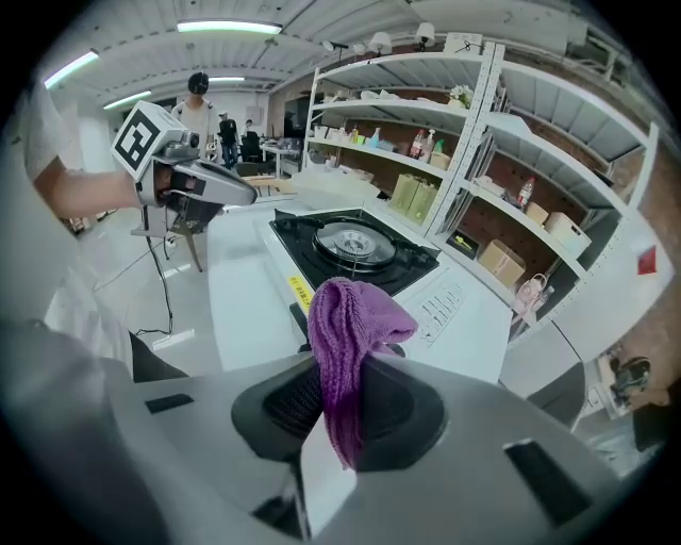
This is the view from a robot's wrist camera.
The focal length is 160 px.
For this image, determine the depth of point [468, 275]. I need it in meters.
0.420m
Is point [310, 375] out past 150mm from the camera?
No
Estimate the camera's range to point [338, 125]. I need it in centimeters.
203.4cm
